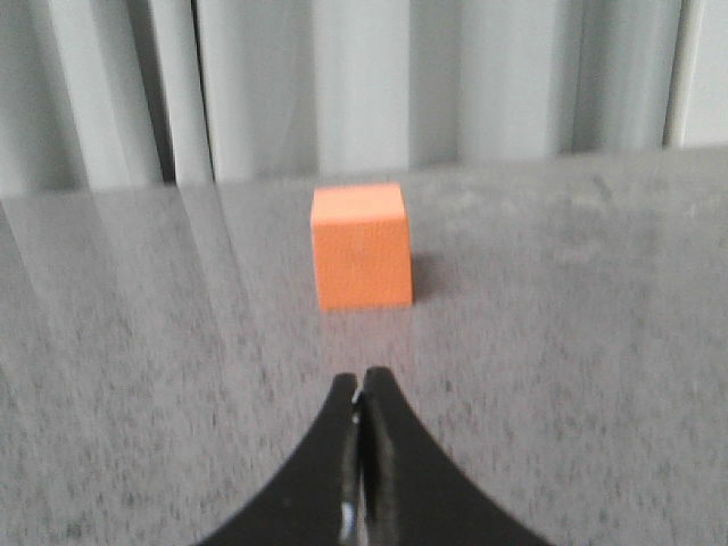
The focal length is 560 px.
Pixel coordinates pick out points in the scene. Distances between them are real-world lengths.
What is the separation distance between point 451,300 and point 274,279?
0.131 m

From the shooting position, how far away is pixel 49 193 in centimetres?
65.8

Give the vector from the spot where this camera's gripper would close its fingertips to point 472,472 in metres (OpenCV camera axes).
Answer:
(0.042, 0.053, 0.109)

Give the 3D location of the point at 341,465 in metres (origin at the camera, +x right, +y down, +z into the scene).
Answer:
(-0.003, 0.029, 0.078)

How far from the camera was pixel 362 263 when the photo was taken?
34.4 centimetres

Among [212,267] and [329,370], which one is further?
[212,267]

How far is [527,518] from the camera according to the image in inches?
8.04

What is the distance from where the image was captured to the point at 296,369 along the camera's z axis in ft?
0.984

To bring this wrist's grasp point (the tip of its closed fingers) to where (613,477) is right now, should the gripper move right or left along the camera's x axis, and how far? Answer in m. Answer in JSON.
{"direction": "right", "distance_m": 0.095}

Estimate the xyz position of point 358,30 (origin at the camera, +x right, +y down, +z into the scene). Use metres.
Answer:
(-0.001, -0.243, 0.595)

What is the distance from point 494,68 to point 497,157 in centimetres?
10.1

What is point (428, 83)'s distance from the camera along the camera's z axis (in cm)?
62.1

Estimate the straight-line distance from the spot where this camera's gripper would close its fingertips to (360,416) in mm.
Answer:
25

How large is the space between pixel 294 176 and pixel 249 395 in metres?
0.411

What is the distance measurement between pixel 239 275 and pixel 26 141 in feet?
1.340

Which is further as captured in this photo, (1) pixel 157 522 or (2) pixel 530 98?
(2) pixel 530 98

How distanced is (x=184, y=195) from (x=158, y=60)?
14.7 centimetres

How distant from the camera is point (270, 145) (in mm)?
652

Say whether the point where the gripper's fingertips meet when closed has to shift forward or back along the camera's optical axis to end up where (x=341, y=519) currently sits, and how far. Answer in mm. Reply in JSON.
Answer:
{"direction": "back", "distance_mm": 51}

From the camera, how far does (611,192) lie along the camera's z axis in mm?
533

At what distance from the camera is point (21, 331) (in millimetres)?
359

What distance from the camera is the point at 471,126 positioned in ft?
2.130

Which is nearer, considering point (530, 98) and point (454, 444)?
point (454, 444)

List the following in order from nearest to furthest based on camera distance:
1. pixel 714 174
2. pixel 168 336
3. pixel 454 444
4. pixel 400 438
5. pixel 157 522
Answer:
1. pixel 400 438
2. pixel 157 522
3. pixel 454 444
4. pixel 168 336
5. pixel 714 174

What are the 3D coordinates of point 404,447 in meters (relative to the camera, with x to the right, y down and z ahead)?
(0.006, 0.027, 0.082)

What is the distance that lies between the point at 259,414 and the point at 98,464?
7.1 cm

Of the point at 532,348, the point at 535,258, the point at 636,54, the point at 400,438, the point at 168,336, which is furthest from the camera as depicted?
the point at 636,54
